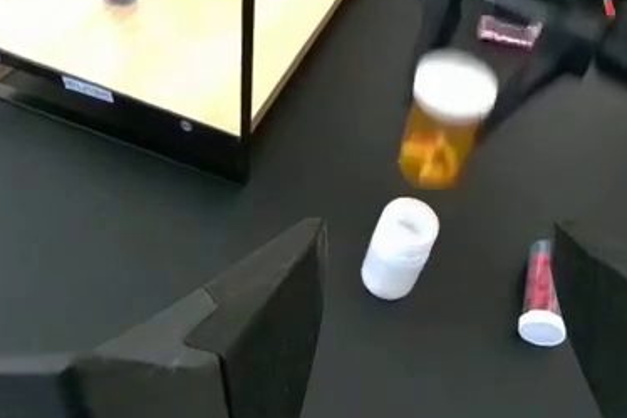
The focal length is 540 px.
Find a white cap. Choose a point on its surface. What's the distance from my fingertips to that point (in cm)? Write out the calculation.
Where the fingertips would meet: pixel (442, 242), depth ≈ 11.0 cm
White cap: pixel (456, 84), depth ≈ 29.2 cm
Ahead = object depth - fingertip depth = 29.2 - 11.0 = 18.2 cm
Right of the fingertips ≈ 2.5 cm
Down from the fingertips ≈ -5.3 cm
Distance = sqrt(ahead^2 + right^2 + down^2) = sqrt(18.2^2 + 2.5^2 + (-5.3)^2) = 19.1 cm
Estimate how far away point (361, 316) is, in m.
0.314
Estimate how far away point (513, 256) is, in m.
0.365
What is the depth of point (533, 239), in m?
0.378
